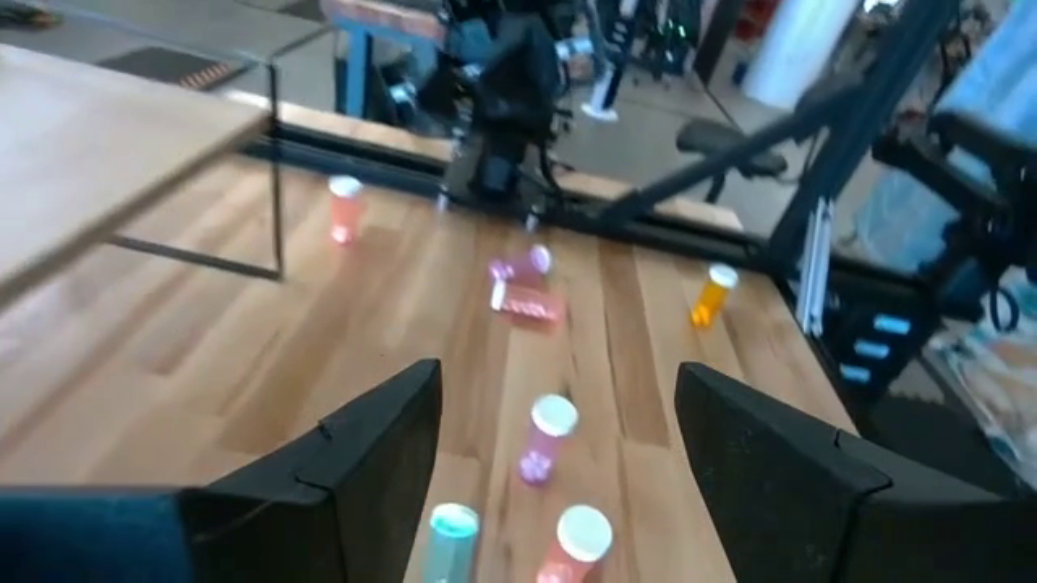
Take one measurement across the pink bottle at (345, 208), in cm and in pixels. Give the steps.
True span: about 6.5 cm
Edge pixels: (345, 177), (345, 243)
Apparent span = 243 - 177 = 66 px
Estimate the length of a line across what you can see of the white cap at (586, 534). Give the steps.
True span: about 2.6 cm
Edge pixels: (560, 521), (609, 546)
Apparent span = sqrt((609 - 560)^2 + (546 - 521)^2) = 55 px
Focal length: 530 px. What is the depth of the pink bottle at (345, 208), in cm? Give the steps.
Distance from the camera = focal length * true span / apparent span = 530 * 6.5 / 66 = 52.2 cm
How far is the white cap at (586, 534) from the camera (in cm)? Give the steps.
Distance from the camera = focal length * true span / apparent span = 530 * 2.6 / 55 = 25.1 cm
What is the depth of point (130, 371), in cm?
34.6
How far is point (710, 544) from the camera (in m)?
0.337
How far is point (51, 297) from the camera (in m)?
0.381
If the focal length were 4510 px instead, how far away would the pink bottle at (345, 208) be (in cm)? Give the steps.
Distance from the camera = focal length * true span / apparent span = 4510 * 6.5 / 66 = 444.2 cm
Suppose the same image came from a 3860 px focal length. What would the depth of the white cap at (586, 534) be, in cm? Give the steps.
Distance from the camera = focal length * true span / apparent span = 3860 * 2.6 / 55 = 182.5 cm
